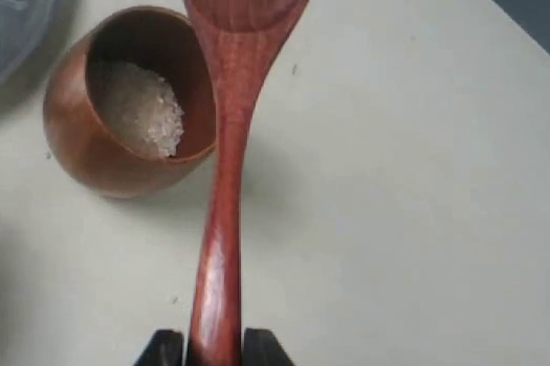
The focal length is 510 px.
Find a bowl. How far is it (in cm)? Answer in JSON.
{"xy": [154, 39], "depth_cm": 23.0}
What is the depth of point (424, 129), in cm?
38.7
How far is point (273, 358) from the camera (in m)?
0.101
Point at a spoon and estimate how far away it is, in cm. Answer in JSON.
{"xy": [243, 33], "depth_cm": 12.9}
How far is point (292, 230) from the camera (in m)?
0.321
